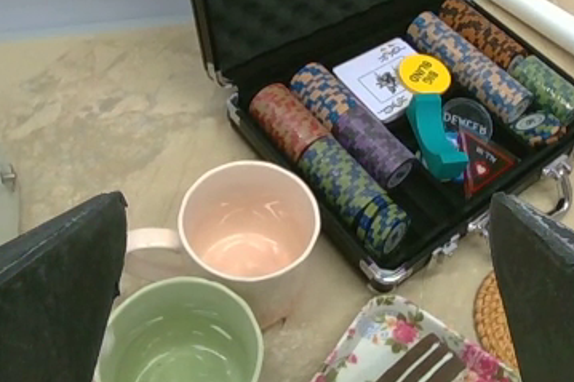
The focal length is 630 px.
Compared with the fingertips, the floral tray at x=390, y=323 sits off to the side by 2 inches right.
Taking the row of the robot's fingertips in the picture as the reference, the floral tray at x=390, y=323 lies below it.
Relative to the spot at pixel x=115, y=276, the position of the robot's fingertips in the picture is higher.
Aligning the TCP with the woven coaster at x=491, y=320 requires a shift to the right.
